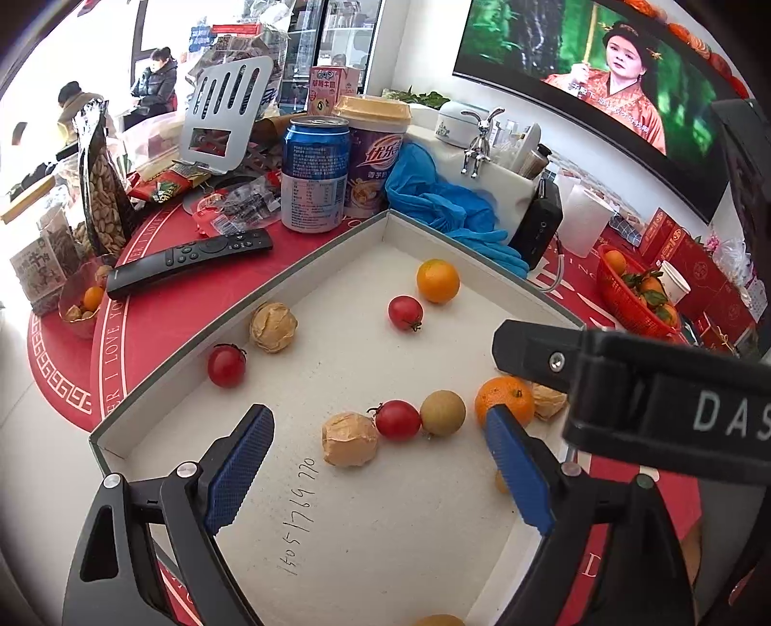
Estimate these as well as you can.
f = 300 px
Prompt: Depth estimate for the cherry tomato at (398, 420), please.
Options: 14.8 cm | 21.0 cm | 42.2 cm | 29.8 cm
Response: 14.8 cm

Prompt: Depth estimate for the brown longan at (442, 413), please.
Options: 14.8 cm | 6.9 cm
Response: 14.8 cm

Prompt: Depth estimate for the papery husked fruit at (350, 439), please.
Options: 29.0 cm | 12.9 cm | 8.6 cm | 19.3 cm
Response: 12.9 cm

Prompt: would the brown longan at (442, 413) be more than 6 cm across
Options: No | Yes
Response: No

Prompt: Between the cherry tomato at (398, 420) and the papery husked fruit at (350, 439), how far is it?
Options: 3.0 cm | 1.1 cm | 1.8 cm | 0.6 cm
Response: 3.0 cm

